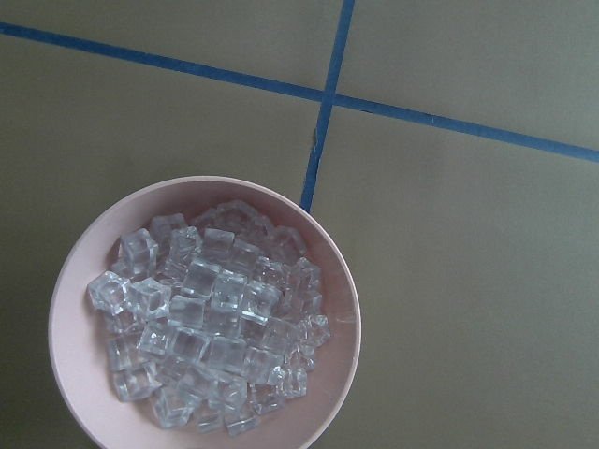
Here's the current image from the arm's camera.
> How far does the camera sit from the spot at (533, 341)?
~386 millimeters
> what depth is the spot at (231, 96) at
~381 millimeters
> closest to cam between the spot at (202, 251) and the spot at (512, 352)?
The spot at (202, 251)
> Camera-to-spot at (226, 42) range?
~382 millimeters
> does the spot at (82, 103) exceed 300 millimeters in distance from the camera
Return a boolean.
True
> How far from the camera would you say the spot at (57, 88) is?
~377 millimeters
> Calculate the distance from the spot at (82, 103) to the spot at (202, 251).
~178 millimeters
